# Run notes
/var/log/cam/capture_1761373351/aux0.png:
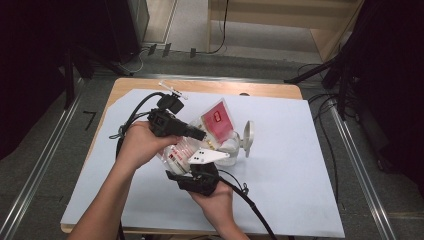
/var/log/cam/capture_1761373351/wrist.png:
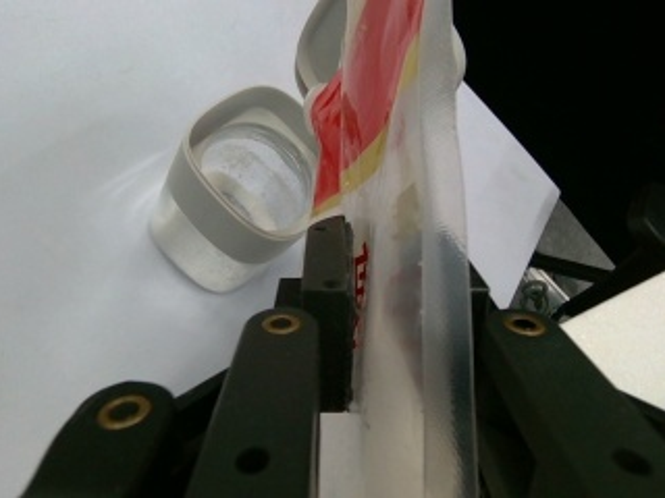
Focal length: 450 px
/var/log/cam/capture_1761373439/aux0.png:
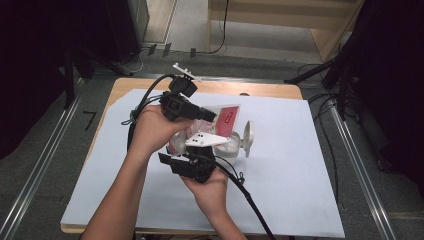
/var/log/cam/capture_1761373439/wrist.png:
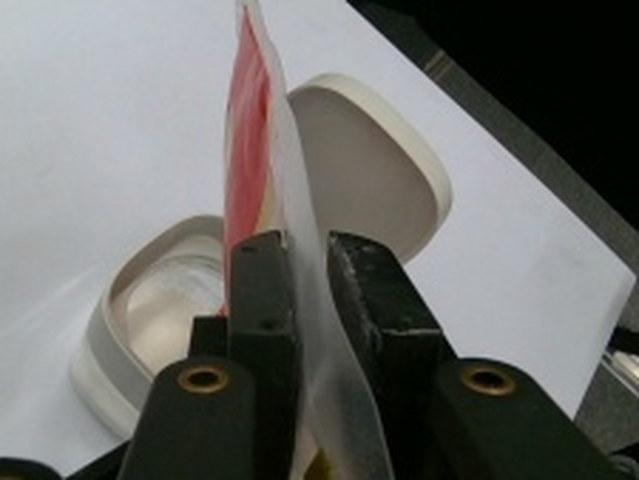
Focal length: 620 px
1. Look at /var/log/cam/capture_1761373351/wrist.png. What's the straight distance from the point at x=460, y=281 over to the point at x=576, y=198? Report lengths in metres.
1.369
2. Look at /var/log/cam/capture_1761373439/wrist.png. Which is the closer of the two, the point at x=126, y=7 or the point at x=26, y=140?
point at x=26, y=140
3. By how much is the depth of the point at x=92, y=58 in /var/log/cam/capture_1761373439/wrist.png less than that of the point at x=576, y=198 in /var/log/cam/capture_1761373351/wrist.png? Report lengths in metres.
0.886
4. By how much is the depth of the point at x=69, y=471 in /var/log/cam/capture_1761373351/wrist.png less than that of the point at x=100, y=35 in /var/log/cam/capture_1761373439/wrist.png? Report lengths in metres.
0.338
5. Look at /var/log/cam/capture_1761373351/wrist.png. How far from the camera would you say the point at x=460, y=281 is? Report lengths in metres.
0.076
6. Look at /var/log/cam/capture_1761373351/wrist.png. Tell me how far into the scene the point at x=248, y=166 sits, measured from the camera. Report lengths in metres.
0.284
